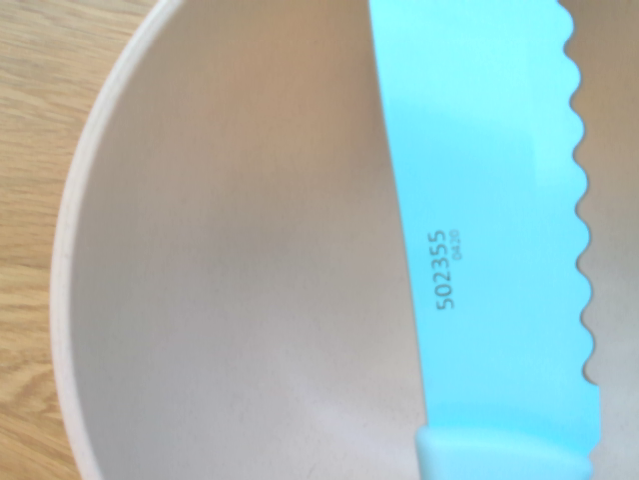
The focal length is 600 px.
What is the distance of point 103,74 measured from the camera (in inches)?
8.22

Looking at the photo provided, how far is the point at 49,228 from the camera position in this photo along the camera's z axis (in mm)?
213

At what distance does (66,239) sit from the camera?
126mm

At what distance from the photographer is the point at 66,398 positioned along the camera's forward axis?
12.8cm

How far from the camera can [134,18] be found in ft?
0.675
